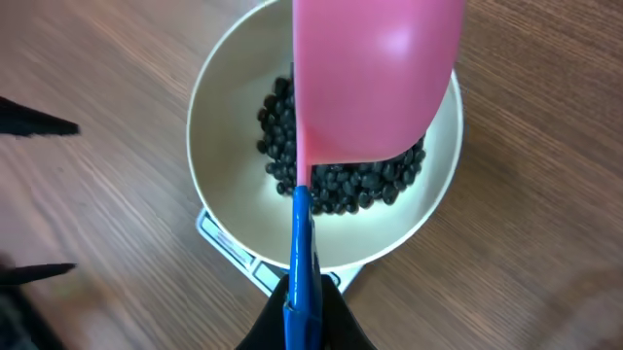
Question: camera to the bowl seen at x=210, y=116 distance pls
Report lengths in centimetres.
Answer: 22.5 centimetres.

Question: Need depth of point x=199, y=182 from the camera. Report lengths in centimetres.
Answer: The depth is 21.1 centimetres.

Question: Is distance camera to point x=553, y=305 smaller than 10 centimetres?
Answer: No.

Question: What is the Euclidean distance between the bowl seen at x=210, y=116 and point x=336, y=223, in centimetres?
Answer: Looks like 12.0 centimetres.

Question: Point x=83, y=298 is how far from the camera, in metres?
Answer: I'd say 0.392 metres.

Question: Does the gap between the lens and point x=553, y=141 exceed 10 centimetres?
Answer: Yes.

